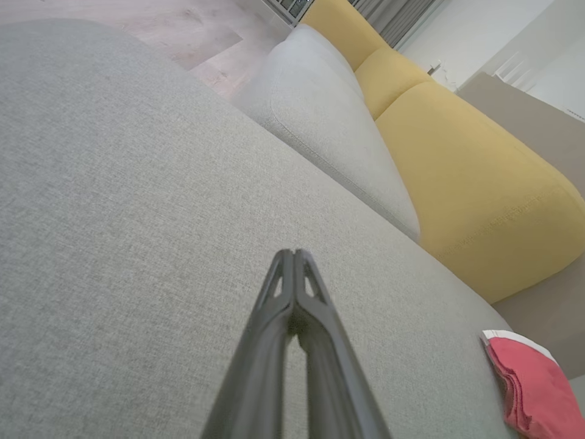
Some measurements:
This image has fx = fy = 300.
Figure out whether the point at (x=535, y=391) or point (x=378, y=71) is nearer the camera.
The point at (x=535, y=391)
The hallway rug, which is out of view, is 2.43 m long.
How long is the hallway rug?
The hallway rug is 2.43 m long.
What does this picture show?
It shows a gripper over a grey upholstered seat, with yellow cushions behind it and some folded red fabric off to the right.
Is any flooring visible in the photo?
Yes, near the top.
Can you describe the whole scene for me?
A gripper points out over a wide grey fabric surface that looks like a sofa seat, with plump yellow cushions along the back. A folded red cloth with a white edge lies at the lower right. Pale flooring, a grey curtain and a light wall can be seen toward the top.
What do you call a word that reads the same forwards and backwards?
A palindrome.
